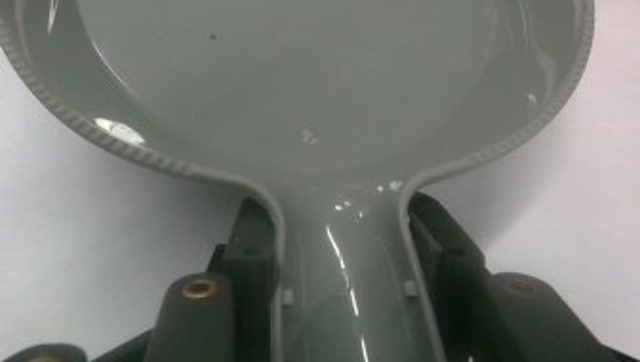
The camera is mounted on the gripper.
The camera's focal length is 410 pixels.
Question: Which has more distance from the camera: the spot at x=187, y=296 or the spot at x=608, y=214? Reply in plain English.
Answer: The spot at x=608, y=214 is more distant.

Question: More than 0.095 meters between the camera and the spot at x=185, y=73?
Answer: Yes.

Question: depth check: the spot at x=564, y=128 beyond the spot at x=538, y=250?
Answer: Yes.

